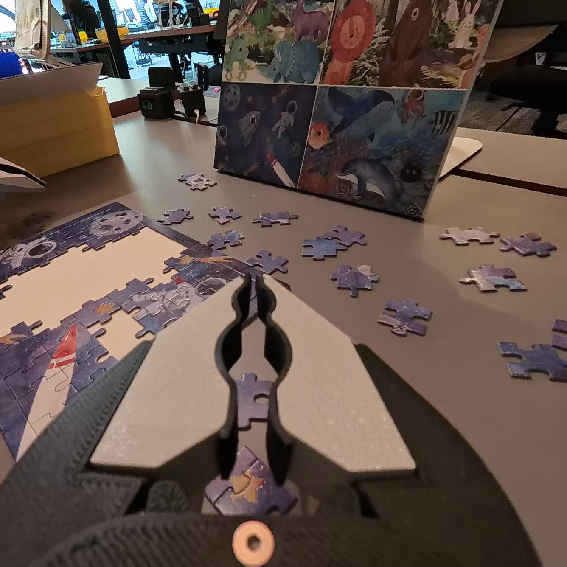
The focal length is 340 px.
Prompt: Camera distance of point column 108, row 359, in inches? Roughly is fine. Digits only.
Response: 9

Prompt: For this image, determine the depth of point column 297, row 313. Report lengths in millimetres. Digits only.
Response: 107

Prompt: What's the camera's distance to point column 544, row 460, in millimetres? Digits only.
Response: 173

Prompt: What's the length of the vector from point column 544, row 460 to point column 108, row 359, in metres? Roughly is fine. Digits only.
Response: 0.26

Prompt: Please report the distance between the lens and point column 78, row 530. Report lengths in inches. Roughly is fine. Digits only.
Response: 2

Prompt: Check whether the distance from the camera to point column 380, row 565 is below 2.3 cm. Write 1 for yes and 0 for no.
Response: 0

